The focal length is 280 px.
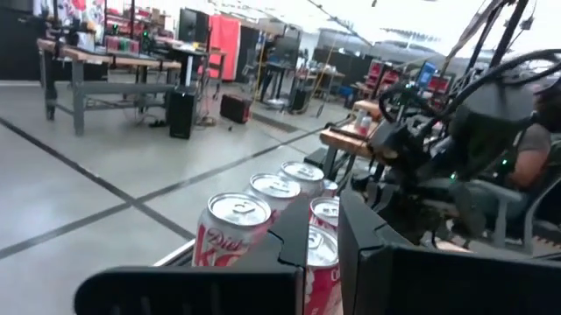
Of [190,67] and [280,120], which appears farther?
[280,120]

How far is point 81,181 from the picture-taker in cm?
215.2

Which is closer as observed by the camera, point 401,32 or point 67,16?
point 67,16

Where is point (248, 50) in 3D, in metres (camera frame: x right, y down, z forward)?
(-0.665, -2.162, 5.586)

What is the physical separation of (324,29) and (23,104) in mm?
4635

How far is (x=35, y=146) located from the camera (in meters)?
2.490

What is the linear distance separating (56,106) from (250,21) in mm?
3646

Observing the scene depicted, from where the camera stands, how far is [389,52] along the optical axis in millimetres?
4893

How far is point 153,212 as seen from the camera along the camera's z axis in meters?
2.011

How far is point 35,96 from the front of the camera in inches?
142.20

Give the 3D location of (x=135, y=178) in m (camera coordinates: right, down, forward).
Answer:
(-1.233, 0.153, 2.374)

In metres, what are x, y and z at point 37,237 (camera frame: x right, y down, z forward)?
(-1.359, 0.432, 1.559)

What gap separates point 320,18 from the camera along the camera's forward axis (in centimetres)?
519.4

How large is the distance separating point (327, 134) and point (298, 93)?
3.859 m

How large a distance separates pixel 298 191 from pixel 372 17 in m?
5.415

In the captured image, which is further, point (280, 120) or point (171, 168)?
point (280, 120)

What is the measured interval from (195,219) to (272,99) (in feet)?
13.005

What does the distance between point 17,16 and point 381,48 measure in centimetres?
514.9

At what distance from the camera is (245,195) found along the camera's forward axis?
0.870 feet

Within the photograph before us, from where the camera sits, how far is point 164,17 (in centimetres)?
434.9

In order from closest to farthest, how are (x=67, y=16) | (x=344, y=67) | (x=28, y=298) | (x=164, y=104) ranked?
(x=28, y=298) → (x=67, y=16) → (x=164, y=104) → (x=344, y=67)

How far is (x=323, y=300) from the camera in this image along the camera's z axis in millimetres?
202

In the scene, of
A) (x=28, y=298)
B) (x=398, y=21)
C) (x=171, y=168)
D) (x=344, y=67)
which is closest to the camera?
(x=28, y=298)
